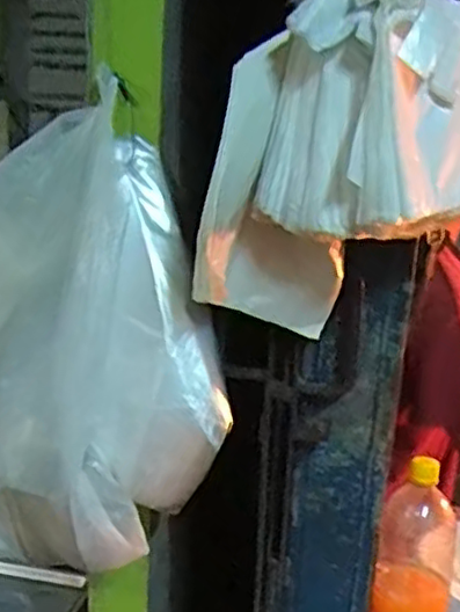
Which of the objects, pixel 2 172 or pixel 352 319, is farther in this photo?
pixel 352 319

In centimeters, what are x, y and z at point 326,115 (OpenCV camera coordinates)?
(7.4, -14.6, 59.1)

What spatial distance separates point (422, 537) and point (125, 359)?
402 millimetres

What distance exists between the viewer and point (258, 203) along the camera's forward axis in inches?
24.23

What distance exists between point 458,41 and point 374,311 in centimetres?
25.0

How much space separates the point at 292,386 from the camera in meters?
0.743

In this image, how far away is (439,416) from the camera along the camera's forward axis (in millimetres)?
1313

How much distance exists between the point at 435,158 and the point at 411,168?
1.39 inches

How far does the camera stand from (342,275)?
2.302ft

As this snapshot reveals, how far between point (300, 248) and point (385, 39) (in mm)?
190

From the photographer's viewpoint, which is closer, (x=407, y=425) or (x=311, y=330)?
(x=311, y=330)

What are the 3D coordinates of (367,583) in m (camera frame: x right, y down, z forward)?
(0.154, 0.309, 0.820)

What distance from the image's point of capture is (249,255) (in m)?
0.669

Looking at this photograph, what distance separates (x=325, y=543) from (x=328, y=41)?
0.512 m

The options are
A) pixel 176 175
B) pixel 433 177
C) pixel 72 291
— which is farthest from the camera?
pixel 176 175

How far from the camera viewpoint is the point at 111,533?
646mm

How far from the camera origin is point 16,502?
0.726 metres

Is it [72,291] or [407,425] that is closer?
[72,291]

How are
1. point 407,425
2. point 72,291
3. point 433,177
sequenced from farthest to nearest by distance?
point 407,425
point 72,291
point 433,177

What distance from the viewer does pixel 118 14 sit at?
69.0 centimetres

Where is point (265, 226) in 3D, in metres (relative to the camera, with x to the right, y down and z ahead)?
(0.030, -0.068, 0.649)

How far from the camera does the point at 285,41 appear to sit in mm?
607

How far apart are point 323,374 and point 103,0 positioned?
1.342 feet
